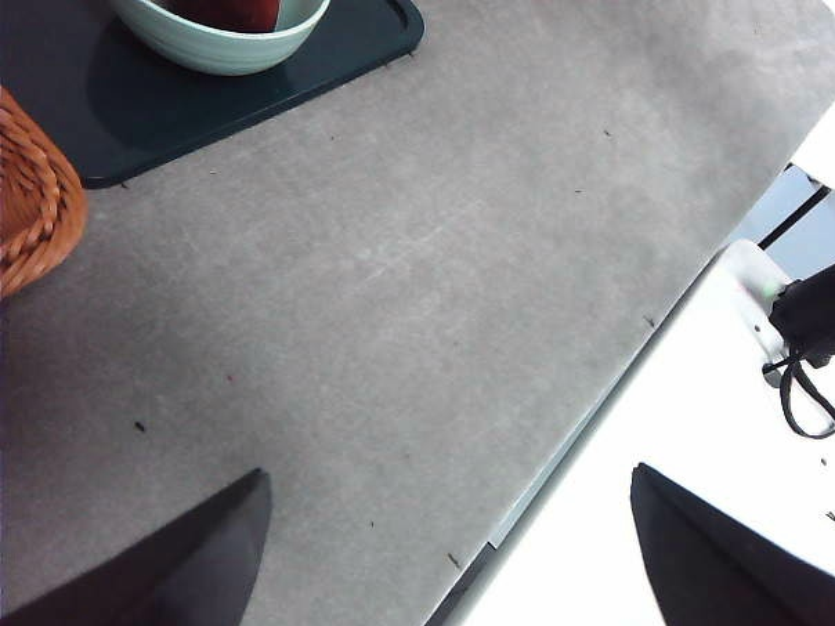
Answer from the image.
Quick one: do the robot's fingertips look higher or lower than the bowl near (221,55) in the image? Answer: lower
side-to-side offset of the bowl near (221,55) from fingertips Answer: left by 11.7cm
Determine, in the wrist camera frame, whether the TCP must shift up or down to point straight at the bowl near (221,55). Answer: up
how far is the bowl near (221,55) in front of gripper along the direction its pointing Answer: 24.1cm
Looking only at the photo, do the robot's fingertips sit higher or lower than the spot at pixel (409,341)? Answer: lower
